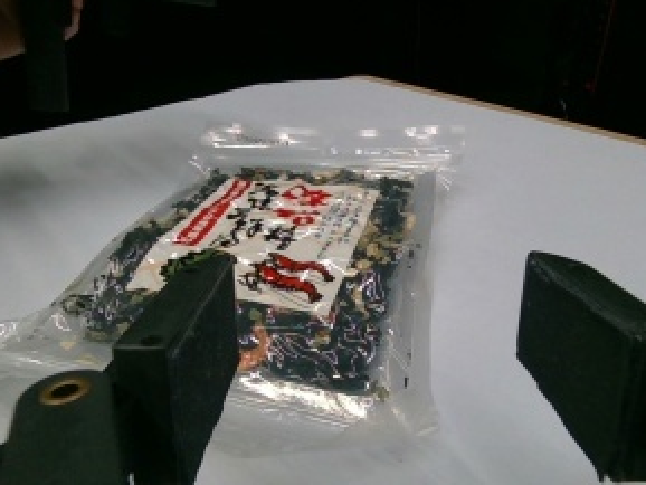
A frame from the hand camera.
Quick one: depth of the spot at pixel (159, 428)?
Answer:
Approx. 68 mm
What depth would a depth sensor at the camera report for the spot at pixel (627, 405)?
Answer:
Approx. 67 mm
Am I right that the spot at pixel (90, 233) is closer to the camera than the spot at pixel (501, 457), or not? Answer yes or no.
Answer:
No
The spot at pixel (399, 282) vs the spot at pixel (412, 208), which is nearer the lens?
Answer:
The spot at pixel (399, 282)
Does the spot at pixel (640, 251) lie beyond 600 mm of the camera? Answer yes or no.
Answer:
No
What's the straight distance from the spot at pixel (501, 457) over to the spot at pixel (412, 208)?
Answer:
Approx. 164 mm
